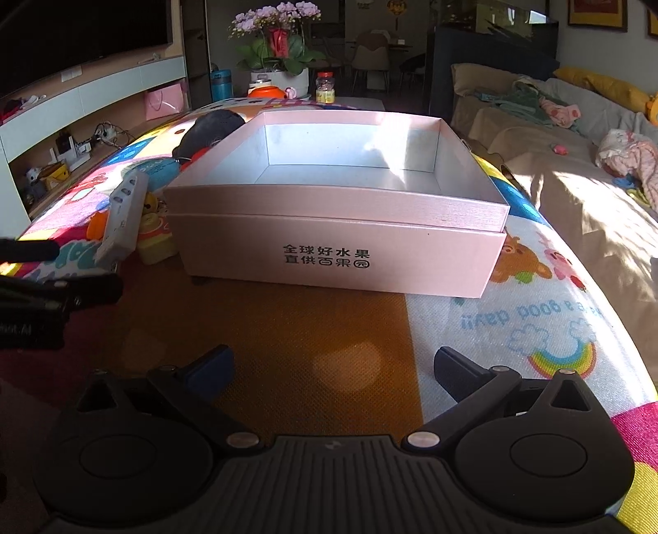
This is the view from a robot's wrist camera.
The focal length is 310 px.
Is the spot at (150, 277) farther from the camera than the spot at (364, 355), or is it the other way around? The spot at (150, 277).
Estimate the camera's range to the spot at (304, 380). 0.143 m.
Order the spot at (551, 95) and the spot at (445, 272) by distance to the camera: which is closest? The spot at (445, 272).
